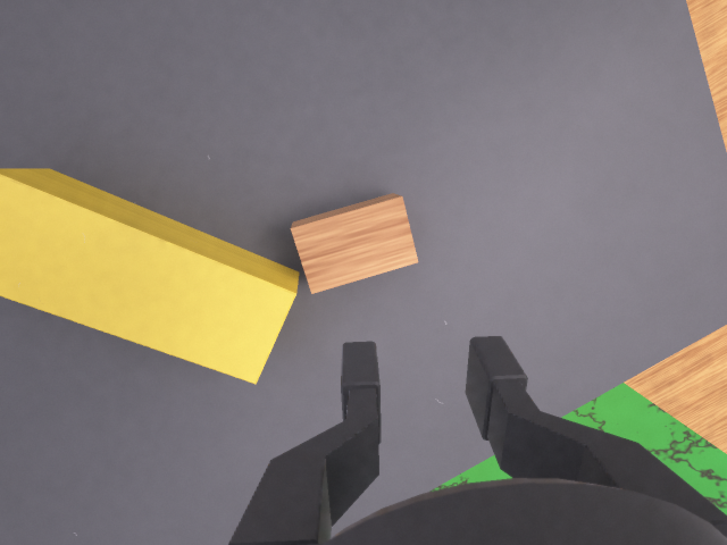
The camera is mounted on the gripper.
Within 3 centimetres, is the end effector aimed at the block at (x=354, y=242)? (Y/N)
Y
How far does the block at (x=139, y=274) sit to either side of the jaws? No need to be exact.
12 centimetres to the left
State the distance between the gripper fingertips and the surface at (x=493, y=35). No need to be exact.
Around 21 centimetres
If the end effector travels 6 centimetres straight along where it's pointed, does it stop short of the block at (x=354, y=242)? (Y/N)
Y
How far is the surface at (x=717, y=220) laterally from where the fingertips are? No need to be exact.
23 centimetres to the right
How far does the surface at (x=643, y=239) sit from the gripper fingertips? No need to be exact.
Around 25 centimetres
